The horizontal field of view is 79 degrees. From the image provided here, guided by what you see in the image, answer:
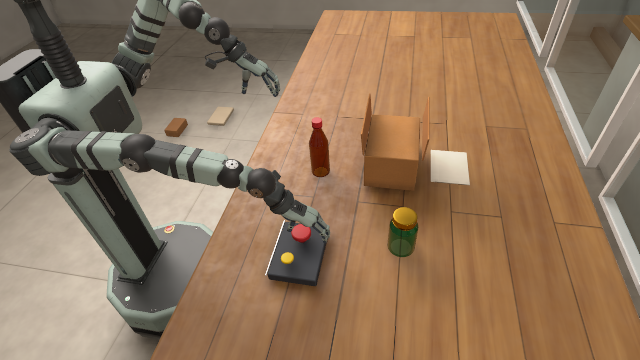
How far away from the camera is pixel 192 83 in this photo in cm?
339.4

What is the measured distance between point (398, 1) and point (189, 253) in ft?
10.254

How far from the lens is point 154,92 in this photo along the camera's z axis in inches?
130.74

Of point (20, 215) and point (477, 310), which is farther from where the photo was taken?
point (20, 215)

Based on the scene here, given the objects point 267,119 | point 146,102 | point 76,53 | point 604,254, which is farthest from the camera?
point 76,53

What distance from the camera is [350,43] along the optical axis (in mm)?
1996

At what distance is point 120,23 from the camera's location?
447.6 cm

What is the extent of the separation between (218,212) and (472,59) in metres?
1.580

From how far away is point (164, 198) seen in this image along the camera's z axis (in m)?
2.383

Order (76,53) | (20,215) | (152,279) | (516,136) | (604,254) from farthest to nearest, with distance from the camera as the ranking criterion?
(76,53) → (20,215) → (152,279) → (516,136) → (604,254)

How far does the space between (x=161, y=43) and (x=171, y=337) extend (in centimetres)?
383.3

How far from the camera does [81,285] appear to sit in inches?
77.44

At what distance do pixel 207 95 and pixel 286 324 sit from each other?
267.7 cm

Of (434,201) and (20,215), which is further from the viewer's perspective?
(20,215)

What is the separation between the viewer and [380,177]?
1202mm

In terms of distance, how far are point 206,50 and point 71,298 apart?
2703 millimetres

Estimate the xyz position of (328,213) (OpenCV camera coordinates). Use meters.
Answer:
(0.026, 0.102, 1.171)

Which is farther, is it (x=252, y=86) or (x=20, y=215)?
(x=252, y=86)

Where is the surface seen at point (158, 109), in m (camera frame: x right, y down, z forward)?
(-1.305, -0.570, 3.122)

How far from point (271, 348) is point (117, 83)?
87.8cm

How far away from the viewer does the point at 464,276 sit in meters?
0.990

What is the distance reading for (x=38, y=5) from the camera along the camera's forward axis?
3.056ft

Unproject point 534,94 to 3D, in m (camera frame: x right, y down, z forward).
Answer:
(0.867, -0.346, 1.562)
